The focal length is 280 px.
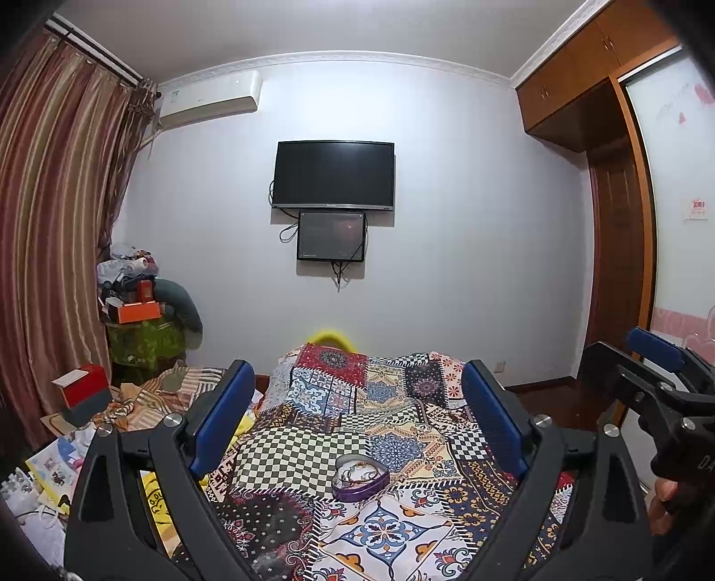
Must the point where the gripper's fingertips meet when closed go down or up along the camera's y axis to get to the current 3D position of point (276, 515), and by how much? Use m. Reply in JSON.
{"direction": "down", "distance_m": 0.304}

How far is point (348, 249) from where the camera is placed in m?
1.580

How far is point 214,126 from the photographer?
1539 millimetres

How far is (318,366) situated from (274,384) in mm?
159

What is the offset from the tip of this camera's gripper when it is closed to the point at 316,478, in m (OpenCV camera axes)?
(-0.075, 0.307, 0.273)

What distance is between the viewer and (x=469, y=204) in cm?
164.2

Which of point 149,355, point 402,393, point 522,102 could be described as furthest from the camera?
point 522,102

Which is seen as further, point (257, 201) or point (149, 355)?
point (257, 201)

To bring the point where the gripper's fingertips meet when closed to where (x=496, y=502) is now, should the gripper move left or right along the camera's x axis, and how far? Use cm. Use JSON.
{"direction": "right", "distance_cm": 21.9}

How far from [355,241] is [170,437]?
154.7cm

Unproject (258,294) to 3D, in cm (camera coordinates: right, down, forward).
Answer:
(-62.9, 4.1, 166.3)

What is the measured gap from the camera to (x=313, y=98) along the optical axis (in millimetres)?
1544

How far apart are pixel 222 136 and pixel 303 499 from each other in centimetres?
205.4

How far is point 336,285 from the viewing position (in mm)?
1674

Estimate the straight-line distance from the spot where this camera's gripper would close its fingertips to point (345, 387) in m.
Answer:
0.766

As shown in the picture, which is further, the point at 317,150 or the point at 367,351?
the point at 367,351

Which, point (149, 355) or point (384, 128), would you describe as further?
point (384, 128)

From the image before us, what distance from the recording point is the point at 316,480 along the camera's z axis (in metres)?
0.400

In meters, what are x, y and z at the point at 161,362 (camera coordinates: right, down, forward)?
(-1.103, 0.417, 1.211)

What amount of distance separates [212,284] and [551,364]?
2.654m

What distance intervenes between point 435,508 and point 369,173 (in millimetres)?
1605

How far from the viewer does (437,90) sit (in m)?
1.555

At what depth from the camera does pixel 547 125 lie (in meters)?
1.372

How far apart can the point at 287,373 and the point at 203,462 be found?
81.0cm

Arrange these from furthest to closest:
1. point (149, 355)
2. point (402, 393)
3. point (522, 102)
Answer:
point (522, 102)
point (149, 355)
point (402, 393)

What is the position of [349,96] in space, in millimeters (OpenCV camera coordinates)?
(-62, -1312, 1549)

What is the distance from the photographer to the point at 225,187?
1.586 metres
